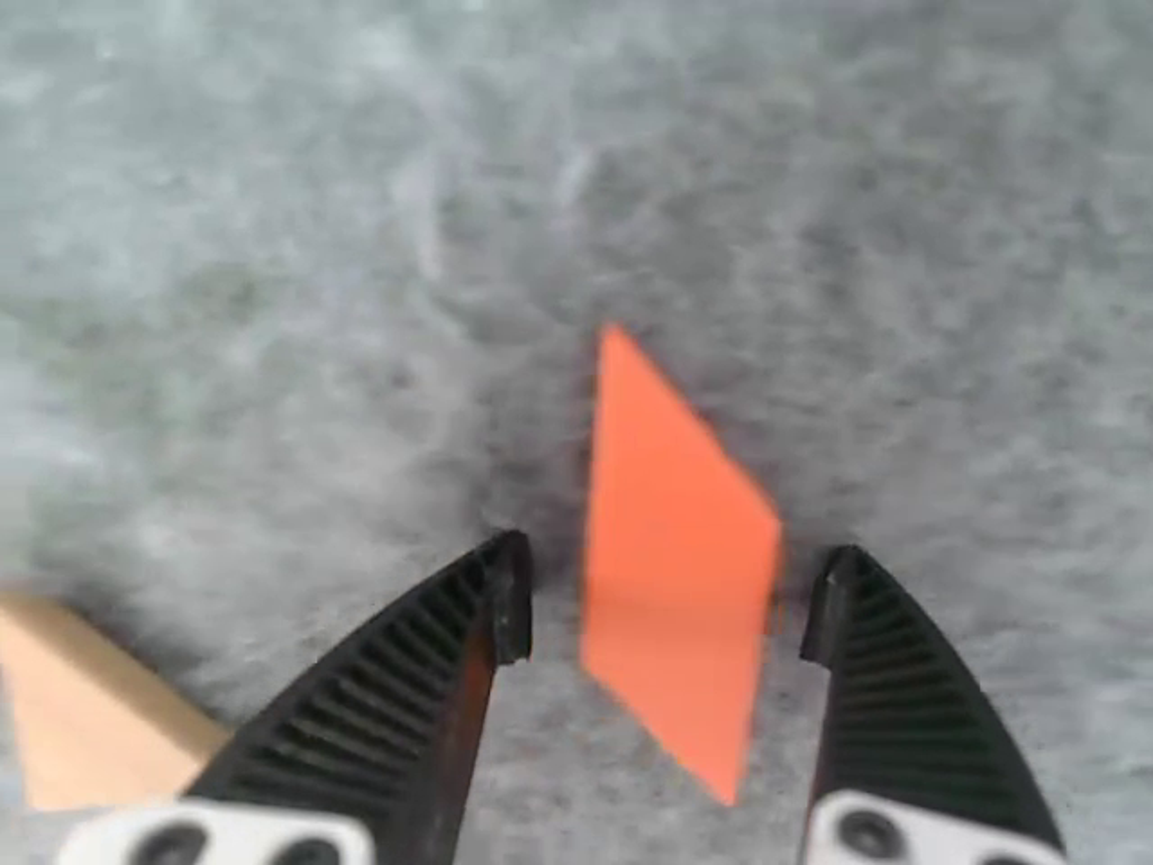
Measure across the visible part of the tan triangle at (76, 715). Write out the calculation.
True size ≈ 2.6 cm
Edges: (24, 785), (124, 651)
Apparent size = √((124 − 24)² + (785 − 651)²) = 167 px
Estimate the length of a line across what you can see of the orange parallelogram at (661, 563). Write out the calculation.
True size ≈ 2.9 cm
Edges: (585, 558), (779, 572)
Apparent size = √((779 − 585)² + (572 − 558)²) = 195 px
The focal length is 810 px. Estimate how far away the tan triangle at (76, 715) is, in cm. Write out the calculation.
Distance = focal length × true size ÷ apparent size = 810 × 2.6 ÷ 167 = 12.6 cm
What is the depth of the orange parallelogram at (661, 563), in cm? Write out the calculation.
Distance = focal length × true size ÷ apparent size = 810 × 2.9 ÷ 195 = 12.0 cm
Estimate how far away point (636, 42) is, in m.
0.100
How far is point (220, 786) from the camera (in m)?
0.080
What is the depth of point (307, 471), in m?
0.117
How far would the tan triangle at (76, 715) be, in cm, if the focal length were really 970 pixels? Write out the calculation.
Distance = focal length × true size ÷ apparent size = 970 × 2.6 ÷ 167 = 15.1 cm
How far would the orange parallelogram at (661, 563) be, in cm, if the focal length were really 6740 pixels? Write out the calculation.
Distance = focal length × true size ÷ apparent size = 6740 × 2.9 ÷ 195 = 100.2 cm
